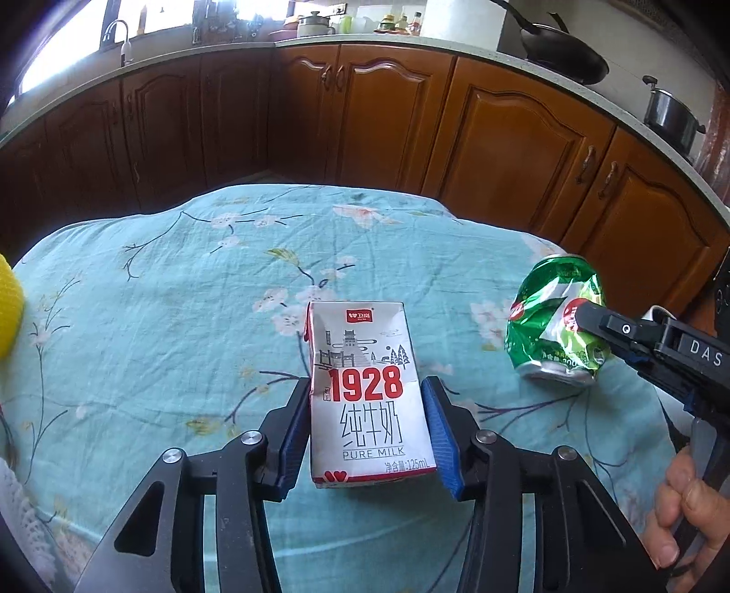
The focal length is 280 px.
The spot at 295,329 sits deeper in the scene than the spot at 328,371, by 2.3 inches.
The spot at 383,294 sits deeper in the scene than the spot at 503,379, by 1.3 inches.
Measured point to point, the spot at 531,417 and the spot at 554,293 are 3.2 inches apart.
In camera coordinates, the spot at 531,417 has a depth of 6.1 inches.
The spot at 328,371 lies at a distance from the spot at 503,379 of about 4.8 inches.
